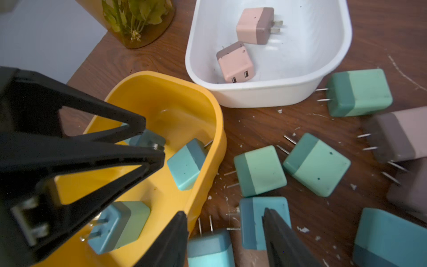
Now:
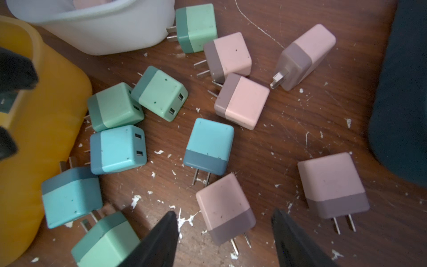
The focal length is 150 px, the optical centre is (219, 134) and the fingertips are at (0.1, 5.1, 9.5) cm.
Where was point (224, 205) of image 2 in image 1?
out of view
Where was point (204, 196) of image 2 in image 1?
out of view
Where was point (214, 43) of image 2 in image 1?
[396, 118]
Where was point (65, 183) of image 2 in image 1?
[211, 251]
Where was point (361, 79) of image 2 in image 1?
out of view
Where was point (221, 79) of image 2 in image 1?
[405, 160]
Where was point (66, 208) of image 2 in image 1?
out of view
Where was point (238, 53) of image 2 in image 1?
out of view
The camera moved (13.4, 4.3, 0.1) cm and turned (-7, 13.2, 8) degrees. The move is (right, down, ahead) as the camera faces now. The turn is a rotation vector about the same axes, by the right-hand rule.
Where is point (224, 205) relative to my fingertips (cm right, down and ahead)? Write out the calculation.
Same point in image 1: out of view, so can't triangulate
Depth ≈ 13.6 cm
Right of the camera ≈ 0.4 cm
Down from the camera ≈ 6.1 cm
From the fingertips = (right, down, depth) - fingertips = (0.4, 6.1, 13.6) - (0.1, 5.1, 9.5) = (0.3, 1.0, 4.1) cm
Between the fingers? no
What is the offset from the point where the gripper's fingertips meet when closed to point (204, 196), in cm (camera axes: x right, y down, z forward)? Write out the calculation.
Same point in image 1: out of view, so can't triangulate
Depth ≈ 14.0 cm
Right of the camera ≈ -1.4 cm
Down from the camera ≈ 5.4 cm
From the fingertips = (right, down, depth) - fingertips = (-1.4, 5.4, 14.0) - (0.1, 5.1, 9.5) = (-1.5, 0.3, 4.5) cm
Between the fingers? no
